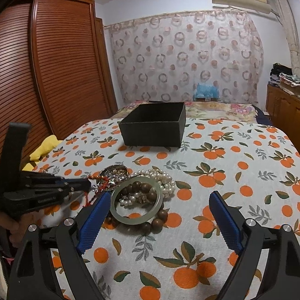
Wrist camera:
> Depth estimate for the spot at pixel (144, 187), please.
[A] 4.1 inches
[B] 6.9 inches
[B] 6.9 inches
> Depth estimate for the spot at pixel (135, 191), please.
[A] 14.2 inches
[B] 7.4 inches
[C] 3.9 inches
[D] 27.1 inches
[B] 7.4 inches
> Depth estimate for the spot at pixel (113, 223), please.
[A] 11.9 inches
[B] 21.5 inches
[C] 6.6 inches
[C] 6.6 inches
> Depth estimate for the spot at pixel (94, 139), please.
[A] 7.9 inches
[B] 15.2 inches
[B] 15.2 inches
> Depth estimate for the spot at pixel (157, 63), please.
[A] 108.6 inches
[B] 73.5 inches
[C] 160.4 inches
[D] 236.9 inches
[B] 73.5 inches
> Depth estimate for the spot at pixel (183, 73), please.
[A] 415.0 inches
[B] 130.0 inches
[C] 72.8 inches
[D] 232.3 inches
[C] 72.8 inches
